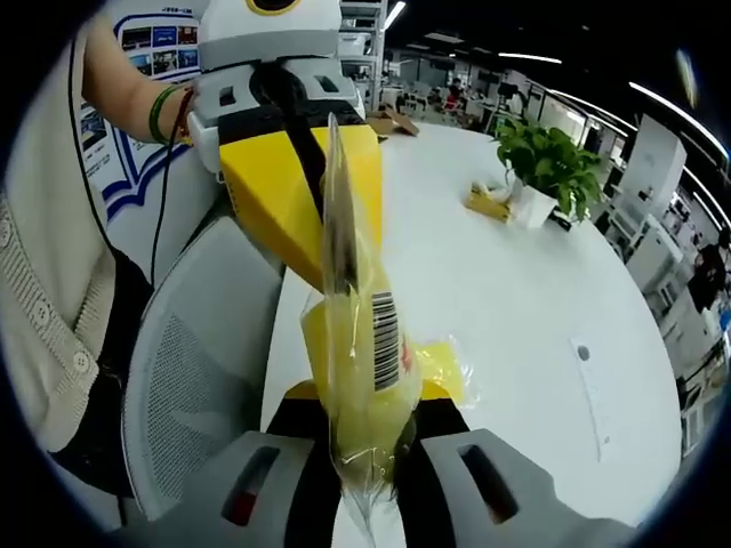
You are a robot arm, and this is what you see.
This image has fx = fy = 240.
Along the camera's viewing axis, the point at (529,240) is 57 centimeters out.
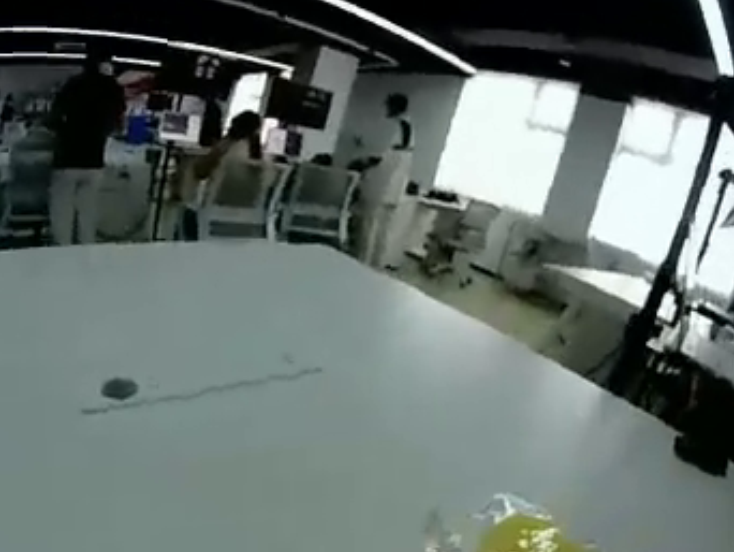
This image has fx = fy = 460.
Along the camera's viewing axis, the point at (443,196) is 509 centimeters out.
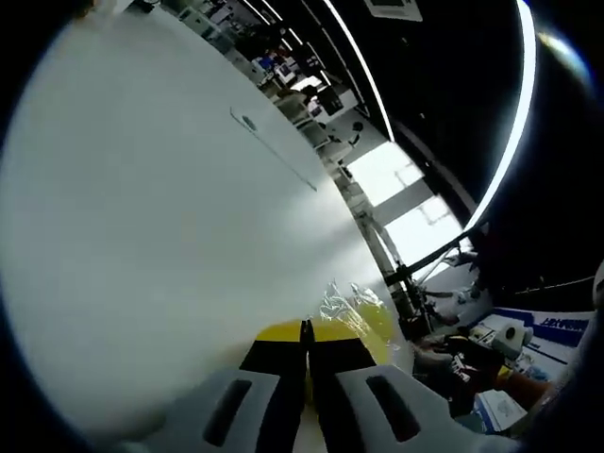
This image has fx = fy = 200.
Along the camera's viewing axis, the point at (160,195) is 10 centimeters out.
